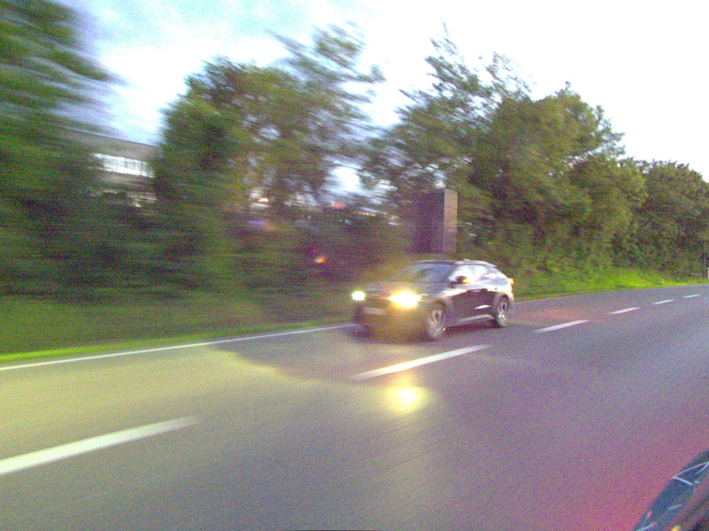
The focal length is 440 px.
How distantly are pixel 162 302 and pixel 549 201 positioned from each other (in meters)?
24.8

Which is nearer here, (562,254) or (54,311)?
(54,311)

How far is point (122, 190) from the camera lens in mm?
12548

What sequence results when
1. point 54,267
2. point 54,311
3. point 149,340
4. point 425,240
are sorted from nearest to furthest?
point 149,340 → point 54,311 → point 54,267 → point 425,240

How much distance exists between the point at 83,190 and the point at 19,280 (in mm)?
2897

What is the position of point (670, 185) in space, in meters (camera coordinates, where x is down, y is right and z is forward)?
(-8.12, 33.23, 47.93)

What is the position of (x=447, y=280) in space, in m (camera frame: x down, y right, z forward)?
(0.30, 1.96, 9.41)

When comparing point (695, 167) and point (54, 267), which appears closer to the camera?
point (54, 267)

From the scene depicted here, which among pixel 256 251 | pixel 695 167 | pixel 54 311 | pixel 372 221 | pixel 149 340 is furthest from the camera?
pixel 695 167

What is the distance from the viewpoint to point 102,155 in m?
13.6

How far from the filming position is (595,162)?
1425 inches

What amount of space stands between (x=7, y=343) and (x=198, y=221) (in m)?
6.30

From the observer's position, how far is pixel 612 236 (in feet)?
131

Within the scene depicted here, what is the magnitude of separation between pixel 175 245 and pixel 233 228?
8.37 feet

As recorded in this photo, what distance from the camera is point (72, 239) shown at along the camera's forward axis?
36.2ft

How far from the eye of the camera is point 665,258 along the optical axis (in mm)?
47199

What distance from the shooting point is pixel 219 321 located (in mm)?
11414

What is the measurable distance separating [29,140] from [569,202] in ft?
96.6

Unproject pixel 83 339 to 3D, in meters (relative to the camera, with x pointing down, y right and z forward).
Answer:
(1.49, -5.63, 8.89)

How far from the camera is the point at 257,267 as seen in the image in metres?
14.4

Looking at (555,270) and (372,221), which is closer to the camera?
(372,221)

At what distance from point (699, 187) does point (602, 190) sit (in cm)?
3191

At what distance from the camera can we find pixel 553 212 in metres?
29.6
